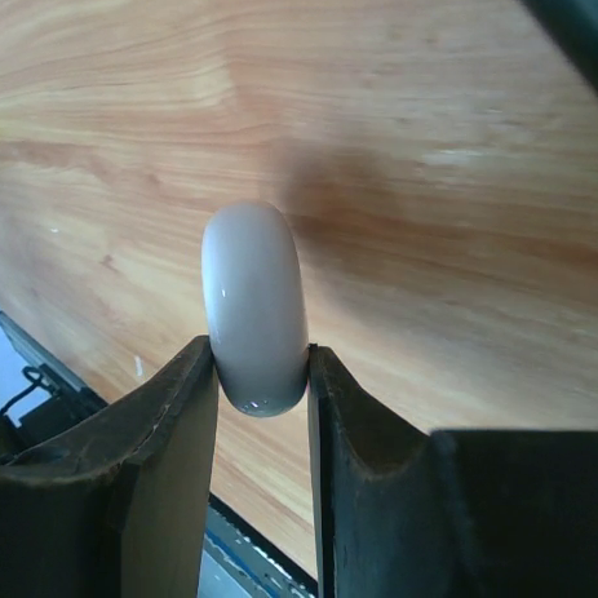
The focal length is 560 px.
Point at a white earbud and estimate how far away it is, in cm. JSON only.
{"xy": [255, 304], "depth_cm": 12.1}
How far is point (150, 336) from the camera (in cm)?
32.4
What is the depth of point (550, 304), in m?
0.111
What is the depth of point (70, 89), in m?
0.227
